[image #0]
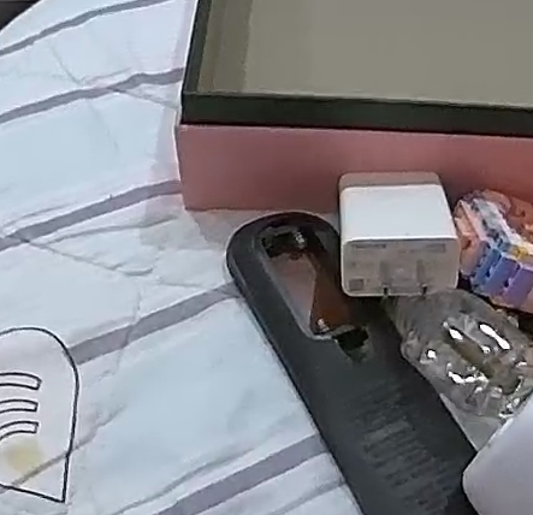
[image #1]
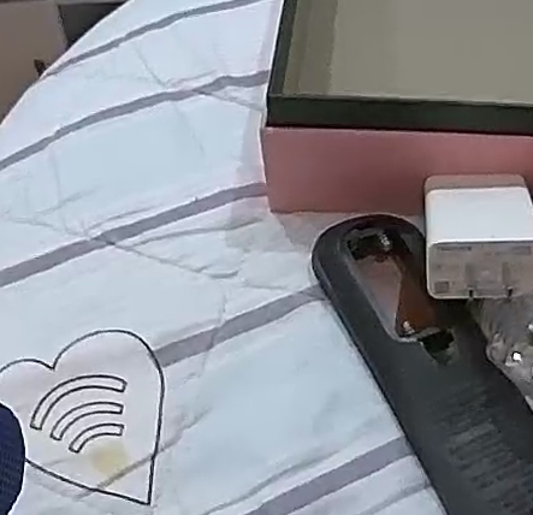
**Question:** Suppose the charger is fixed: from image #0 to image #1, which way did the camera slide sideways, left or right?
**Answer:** left

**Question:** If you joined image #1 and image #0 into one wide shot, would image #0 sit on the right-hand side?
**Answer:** yes

